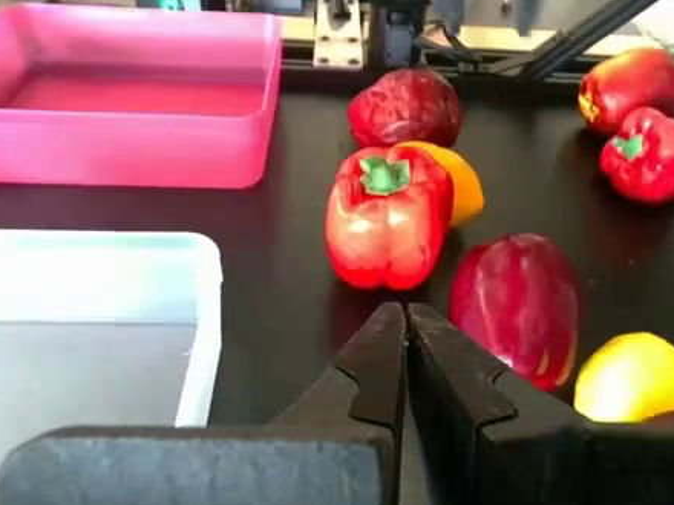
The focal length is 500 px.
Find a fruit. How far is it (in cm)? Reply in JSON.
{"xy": [467, 199], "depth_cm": 32.9}
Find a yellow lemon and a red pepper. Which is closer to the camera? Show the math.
Yellow lemon: at (638, 384), depth ≈ 22.8 cm
Red pepper: at (388, 208), depth ≈ 27.3 cm
Comparison: 22.8 < 27.3
Closer to the camera: yellow lemon
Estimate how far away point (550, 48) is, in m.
0.49
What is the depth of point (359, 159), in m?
0.29
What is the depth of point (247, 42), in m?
0.47
